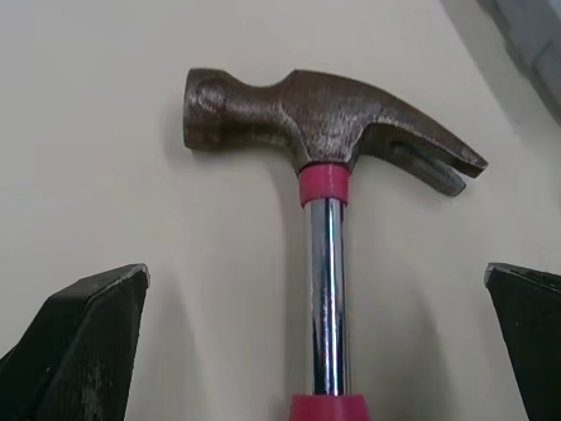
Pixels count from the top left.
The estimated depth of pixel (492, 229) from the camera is 13 cm.
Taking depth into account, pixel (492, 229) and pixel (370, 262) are 3 cm apart.
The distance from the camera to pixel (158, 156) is 13 cm.
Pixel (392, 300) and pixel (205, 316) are 4 cm apart.
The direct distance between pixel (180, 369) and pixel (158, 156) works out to 6 cm.
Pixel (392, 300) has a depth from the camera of 12 cm.
